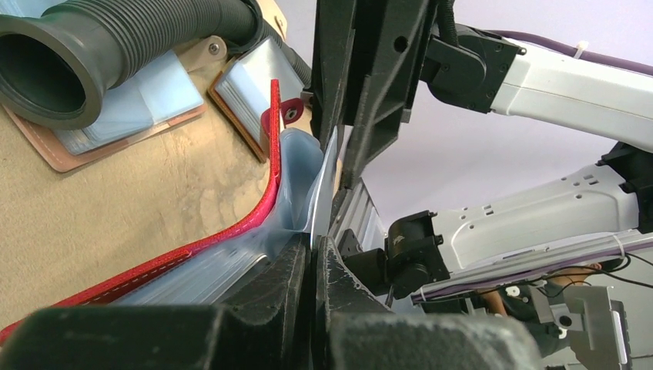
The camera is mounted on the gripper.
In this wrist-cam shot, is the black corrugated hose @ (150, 25) right of the fingers? Answer yes or no.
Answer:
No
The black corrugated hose @ (150, 25) — how far ahead of the fingertips along the approach axis? Use mm. Just the number.
Answer:
135
